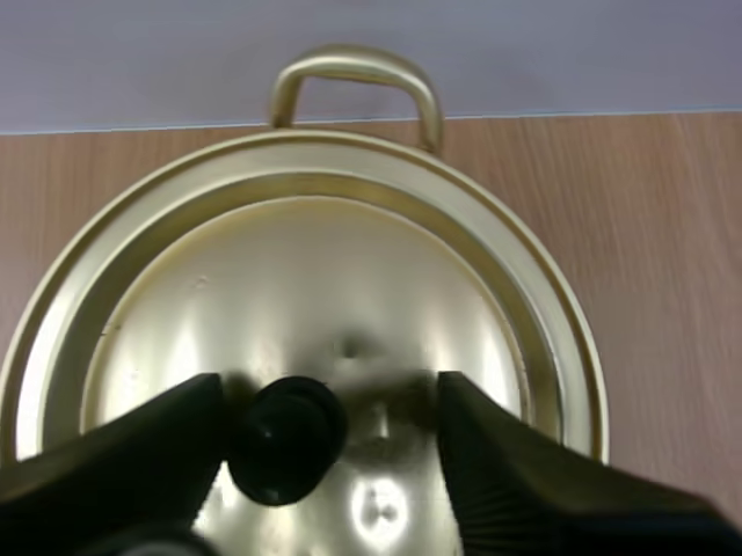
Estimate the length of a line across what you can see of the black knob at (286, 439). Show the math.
Actual size: about 3.4 cm
Edges: (241, 491), (330, 391)
Size in the image = sqrt((330 - 241)^2 + (491 - 391)^2) = 134 px
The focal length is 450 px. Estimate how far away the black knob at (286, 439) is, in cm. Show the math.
Depth = focal length * actual size / size in the image = 450 * 3.4 / 134 = 11.4 cm
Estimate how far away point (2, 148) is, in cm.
21.4
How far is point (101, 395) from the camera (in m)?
0.132
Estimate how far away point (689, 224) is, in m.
0.213
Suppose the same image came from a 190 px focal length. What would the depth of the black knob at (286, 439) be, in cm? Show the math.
Depth = focal length * actual size / size in the image = 190 * 3.4 / 134 = 4.8 cm
